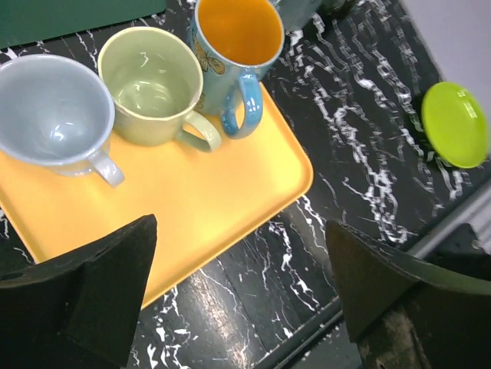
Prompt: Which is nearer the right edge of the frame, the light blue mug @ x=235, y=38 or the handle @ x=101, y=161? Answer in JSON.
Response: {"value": "the light blue mug"}

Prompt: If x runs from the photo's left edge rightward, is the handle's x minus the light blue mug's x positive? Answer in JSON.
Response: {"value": "no"}

